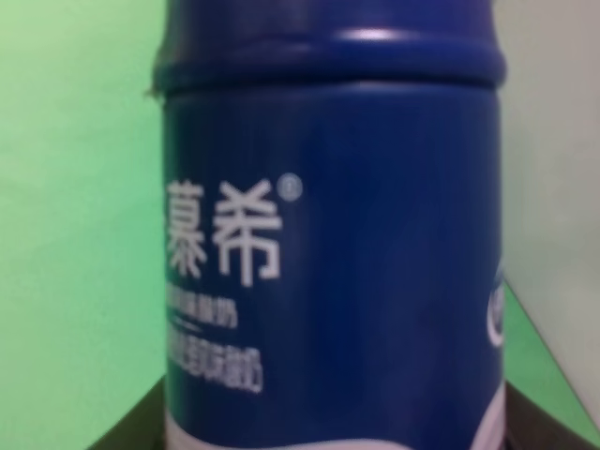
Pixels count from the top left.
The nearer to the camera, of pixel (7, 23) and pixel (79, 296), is pixel (79, 296).
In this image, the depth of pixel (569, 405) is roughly forty-nine centimetres.
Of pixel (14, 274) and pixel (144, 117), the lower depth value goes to pixel (14, 274).
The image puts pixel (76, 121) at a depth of forty-four centimetres.
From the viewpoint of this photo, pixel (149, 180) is forty-four centimetres away.
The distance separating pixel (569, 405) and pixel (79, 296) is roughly forty centimetres.
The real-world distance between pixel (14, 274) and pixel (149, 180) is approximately twelve centimetres.
